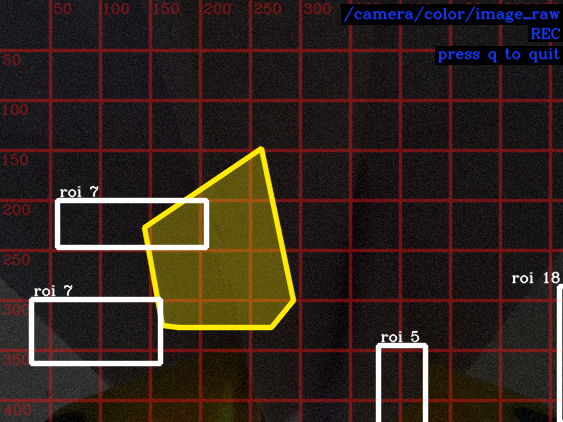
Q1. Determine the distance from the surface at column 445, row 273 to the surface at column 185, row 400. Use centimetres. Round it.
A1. Around 5 centimetres.

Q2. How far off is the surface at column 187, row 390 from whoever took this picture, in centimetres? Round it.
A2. Around 7 centimetres.

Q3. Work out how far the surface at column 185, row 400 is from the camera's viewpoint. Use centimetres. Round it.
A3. Around 7 centimetres.

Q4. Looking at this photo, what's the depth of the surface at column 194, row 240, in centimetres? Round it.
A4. Around 8 centimetres.

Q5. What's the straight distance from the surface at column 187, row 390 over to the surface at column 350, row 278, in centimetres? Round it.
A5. Around 3 centimetres.

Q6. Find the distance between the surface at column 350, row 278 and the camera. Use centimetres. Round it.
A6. Around 8 centimetres.

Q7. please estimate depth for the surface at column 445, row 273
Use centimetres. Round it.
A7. Around 8 centimetres.

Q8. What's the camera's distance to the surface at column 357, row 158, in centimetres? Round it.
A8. Around 7 centimetres.

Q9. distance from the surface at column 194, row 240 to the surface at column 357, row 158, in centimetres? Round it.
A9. Around 3 centimetres.

